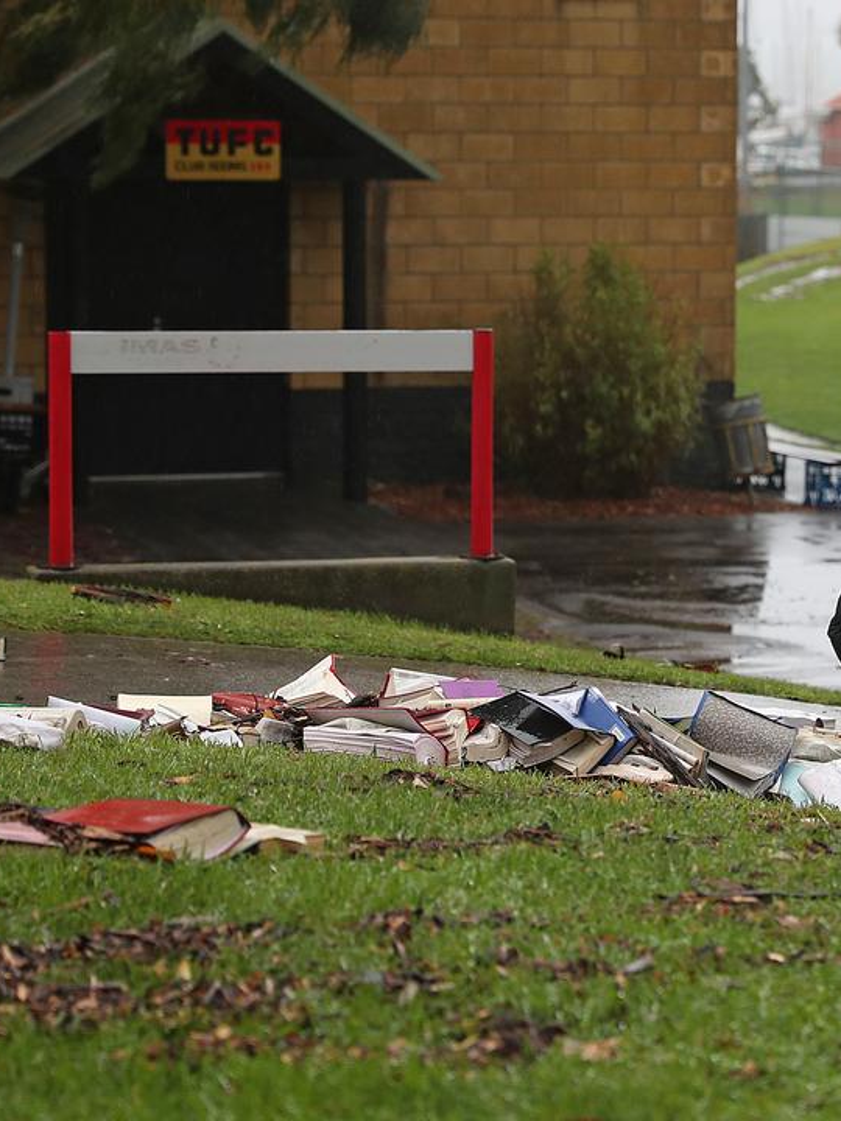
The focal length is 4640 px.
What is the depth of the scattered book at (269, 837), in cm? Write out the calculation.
Edge pixels: (228, 851), (323, 844)
Physical size ≈ 24.9 cm
Size in pixels = sqrt((323 - 228)^2 + (851 - 844)^2) = 95 px
Depth = focal length * physical size / size in pixels = 4640 * 24.9 / 95 = 1216.2 cm
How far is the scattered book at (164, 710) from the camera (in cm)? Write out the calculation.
Edge pixels: (117, 709), (214, 711)
Physical size ≈ 38.1 cm
Size in pixels = sqrt((214 - 117)^2 + (711 - 709)^2) = 97 px
Depth = focal length * physical size / size in pixels = 4640 * 38.1 / 97 = 1822.5 cm
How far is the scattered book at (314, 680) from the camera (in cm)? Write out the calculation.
Edge pixels: (273, 694), (336, 661)
Physical size ≈ 29.9 cm
Size in pixels = sqrt((336 - 273)^2 + (694 - 661)^2) = 71 px
Depth = focal length * physical size / size in pixels = 4640 * 29.9 / 71 = 1954.0 cm
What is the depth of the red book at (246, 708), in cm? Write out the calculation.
Edge pixels: (212, 703), (280, 707)
Physical size ≈ 27.7 cm
Size in pixels = sqrt((280 - 212)^2 + (707 - 703)^2) = 68 px
Depth = focal length * physical size / size in pixels = 4640 * 27.7 / 68 = 1890.1 cm
